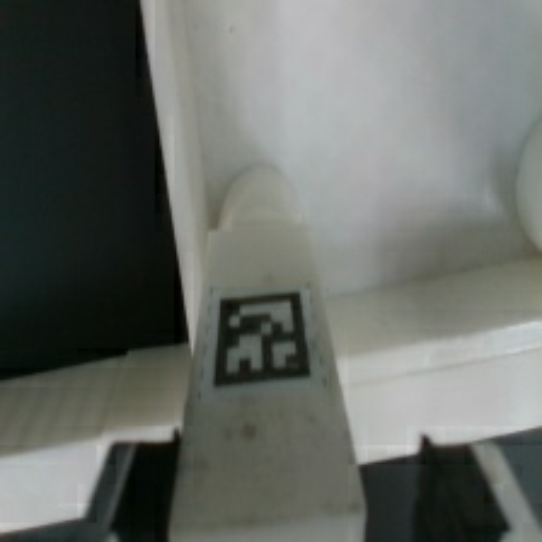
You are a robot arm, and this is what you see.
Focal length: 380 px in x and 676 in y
1. the depth at the point at (83, 429)?
Options: 14.3 cm | 23.0 cm
14.3 cm
2. the depth at the point at (378, 327)?
Options: 14.1 cm | 28.3 cm | 7.0 cm | 56.6 cm
14.1 cm
3. the depth at the point at (381, 473)?
Options: 18.2 cm | 11.3 cm
18.2 cm
4. the depth at the point at (255, 308)?
Options: 38.5 cm | 9.3 cm | 19.0 cm
9.3 cm
5. the depth at the point at (291, 117)?
Options: 7.3 cm | 26.2 cm | 49.6 cm | 13.9 cm
13.9 cm
6. the depth at the point at (281, 289)?
Options: 6.1 cm | 9.8 cm | 3.8 cm | 15.8 cm
9.8 cm
